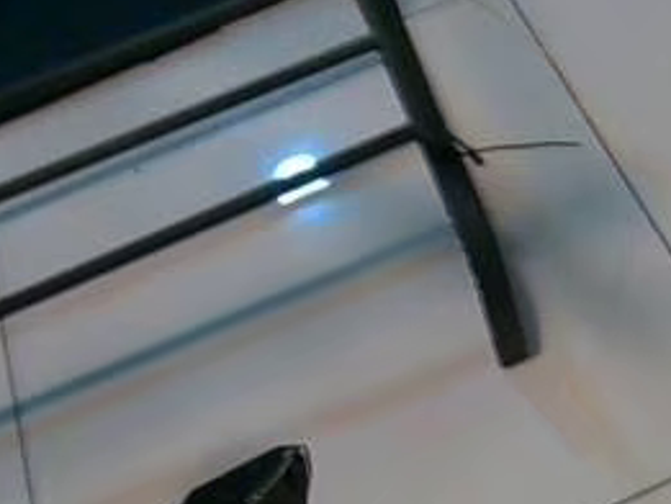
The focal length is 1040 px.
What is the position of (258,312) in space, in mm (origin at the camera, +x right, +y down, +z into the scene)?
(-65, 53, 936)

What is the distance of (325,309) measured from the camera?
91.7cm

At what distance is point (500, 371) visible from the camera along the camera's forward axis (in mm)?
834

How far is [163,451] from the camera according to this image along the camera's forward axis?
885 mm

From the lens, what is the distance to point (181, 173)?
41.65 inches

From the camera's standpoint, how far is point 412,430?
0.828 m

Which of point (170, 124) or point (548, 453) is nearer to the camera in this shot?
point (548, 453)

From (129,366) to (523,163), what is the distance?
389 millimetres

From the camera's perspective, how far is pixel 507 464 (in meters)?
0.787

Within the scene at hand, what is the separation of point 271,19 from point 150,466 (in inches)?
19.80

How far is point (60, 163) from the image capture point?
110.0 centimetres

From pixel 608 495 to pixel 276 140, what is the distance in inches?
19.07

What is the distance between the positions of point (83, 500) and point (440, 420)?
11.75 inches

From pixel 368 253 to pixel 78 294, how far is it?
0.274 meters

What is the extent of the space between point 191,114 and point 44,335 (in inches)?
10.11

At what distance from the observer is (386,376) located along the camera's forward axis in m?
0.862

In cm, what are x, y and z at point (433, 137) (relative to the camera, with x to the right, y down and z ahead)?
(7.4, -8.5, 78.8)

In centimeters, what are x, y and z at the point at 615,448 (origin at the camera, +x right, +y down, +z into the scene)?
(21.2, 14.9, 76.8)

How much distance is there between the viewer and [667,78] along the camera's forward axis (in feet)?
3.109
